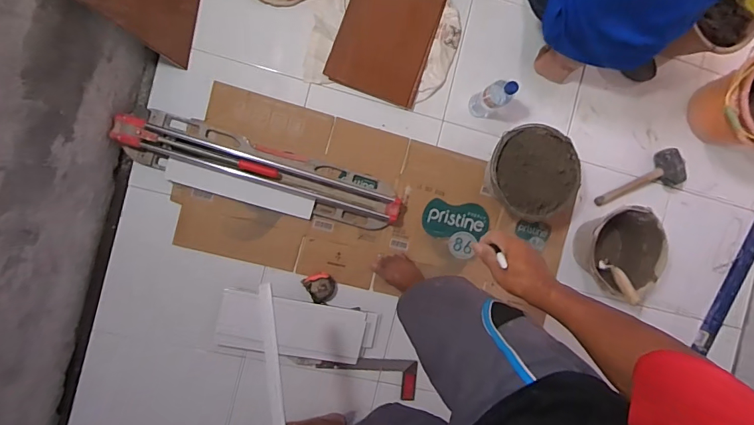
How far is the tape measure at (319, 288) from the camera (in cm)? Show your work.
Endpoints: (308, 276), (325, 304)
True size: about 9.4 cm
Size in the image = sqrt((325 - 308)^2 + (304 - 276)^2) = 33 px
Focal length: about 410 px
Distance = focal length * true size / size in the image = 410 * 9.4 / 33 = 116.8 cm
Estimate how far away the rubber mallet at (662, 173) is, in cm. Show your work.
Endpoints: (593, 200), (686, 175)
True size: about 30.0 cm
Size in the image = sqrt((686 - 593)^2 + (200 - 175)^2) = 96 px
Distance = focal length * true size / size in the image = 410 * 30.0 / 96 = 128.1 cm
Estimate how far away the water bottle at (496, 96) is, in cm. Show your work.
Endpoints: (469, 113), (517, 82)
True size: about 15.4 cm
Size in the image = sqrt((517 - 469)^2 + (113 - 82)^2) = 57 px
Distance = focal length * true size / size in the image = 410 * 15.4 / 57 = 110.8 cm
